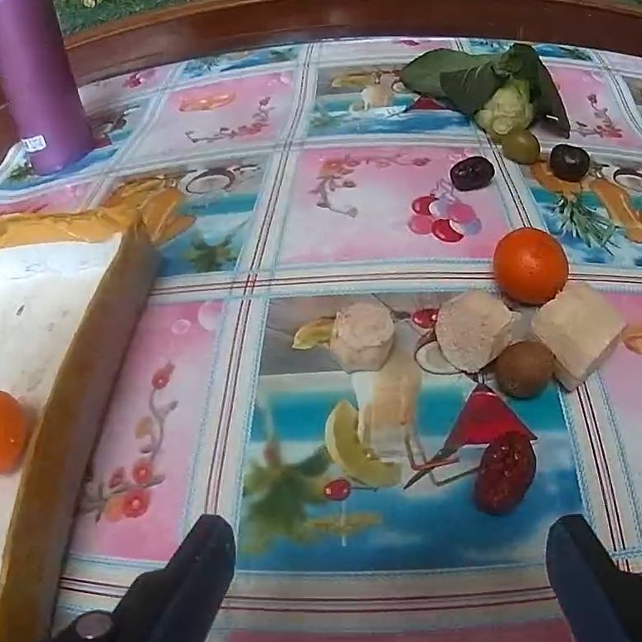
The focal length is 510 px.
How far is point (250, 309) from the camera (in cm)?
22.8
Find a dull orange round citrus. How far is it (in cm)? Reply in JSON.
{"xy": [527, 258], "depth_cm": 20.9}
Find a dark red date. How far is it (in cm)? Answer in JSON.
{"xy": [504, 475], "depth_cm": 16.4}
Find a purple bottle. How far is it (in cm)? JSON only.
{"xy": [25, 45], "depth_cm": 25.2}
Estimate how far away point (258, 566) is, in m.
0.160
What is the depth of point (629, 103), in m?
0.377
